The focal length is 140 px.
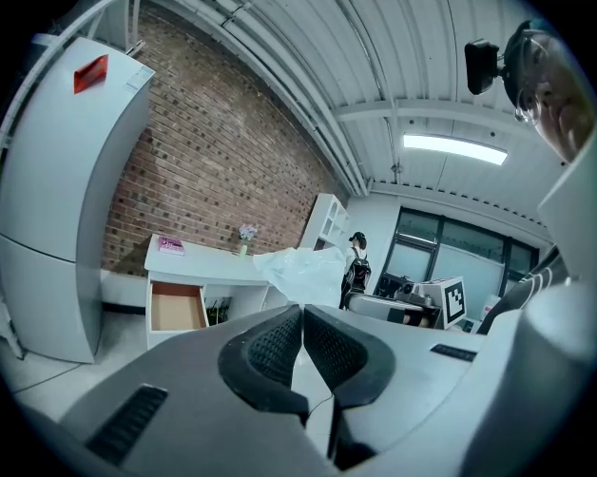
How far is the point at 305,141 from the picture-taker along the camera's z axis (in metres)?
1.826

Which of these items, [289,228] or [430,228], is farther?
[430,228]

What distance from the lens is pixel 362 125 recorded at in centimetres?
171.4

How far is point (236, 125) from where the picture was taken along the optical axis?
3.626 ft

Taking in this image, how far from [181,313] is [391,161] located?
11.067 feet

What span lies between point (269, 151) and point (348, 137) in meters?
1.496

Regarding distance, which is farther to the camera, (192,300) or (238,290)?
(238,290)

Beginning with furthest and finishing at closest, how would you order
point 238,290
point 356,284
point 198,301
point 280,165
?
1. point 356,284
2. point 280,165
3. point 238,290
4. point 198,301

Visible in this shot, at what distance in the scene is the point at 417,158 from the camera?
177.8 centimetres

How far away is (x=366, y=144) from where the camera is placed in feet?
6.779

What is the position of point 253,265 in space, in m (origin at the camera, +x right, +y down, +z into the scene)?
(-0.432, 0.260, 1.329)

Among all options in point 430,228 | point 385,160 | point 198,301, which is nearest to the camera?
point 198,301

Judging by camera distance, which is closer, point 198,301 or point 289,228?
point 198,301

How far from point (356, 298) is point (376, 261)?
295.5cm

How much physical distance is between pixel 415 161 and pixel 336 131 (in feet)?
5.085

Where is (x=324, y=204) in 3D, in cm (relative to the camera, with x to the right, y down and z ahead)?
(40.8, -52.8, 218.2)

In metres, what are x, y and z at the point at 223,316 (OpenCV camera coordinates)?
(-0.869, 0.918, 1.453)

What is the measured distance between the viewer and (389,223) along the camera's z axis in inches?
107.21

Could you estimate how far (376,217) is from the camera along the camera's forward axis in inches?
113.32

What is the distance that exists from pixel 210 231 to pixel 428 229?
12.837 feet

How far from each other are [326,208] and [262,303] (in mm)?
1596

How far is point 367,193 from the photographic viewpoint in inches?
114.70

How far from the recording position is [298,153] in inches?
70.53
